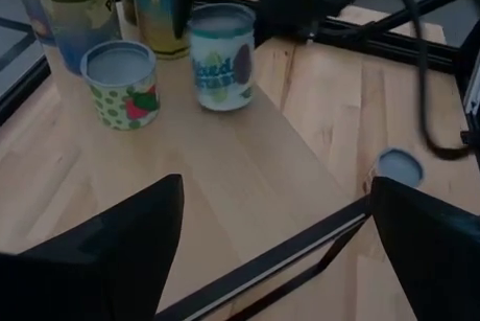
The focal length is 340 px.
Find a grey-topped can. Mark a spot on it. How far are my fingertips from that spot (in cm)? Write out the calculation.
Where the fingertips would meet: pixel (285, 195), depth ≈ 11.0 cm
Grey-topped can: pixel (118, 66), depth ≈ 30.3 cm
Forward = object depth − fingertip depth = 30.3 − 11.0 = 19.3 cm
Right of the fingertips ≈ -13.2 cm
Down from the fingertips ≈ -8.2 cm
Distance = √(forward² + right² + down²) = √(19.3² + (-13.2)² + (-8.2)²) = 24.8 cm
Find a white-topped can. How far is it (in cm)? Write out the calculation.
Pixel: (222, 21)
Edges: (222, 3), (222, 110)
Size in pixels = 110 − 3 = 107 px
Actual size ≈ 10.0 cm
Distance from the camera = focal length × actual size ÷ size in pixels = 340 × 10.0 ÷ 107 = 31.8 cm
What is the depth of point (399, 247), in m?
0.09
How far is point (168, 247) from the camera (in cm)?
9.1
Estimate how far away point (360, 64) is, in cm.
67.7
